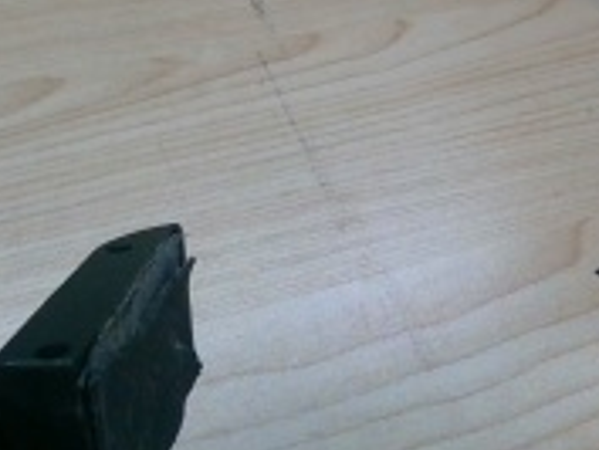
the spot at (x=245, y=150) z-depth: 0.223 m
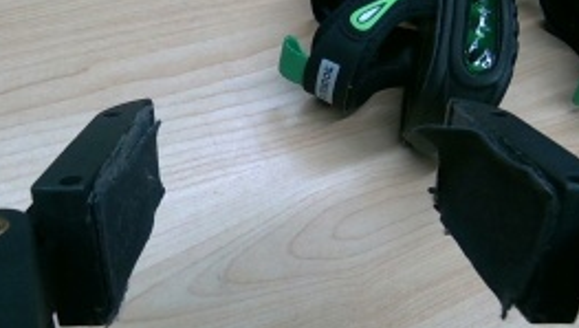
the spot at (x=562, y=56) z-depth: 0.302 m
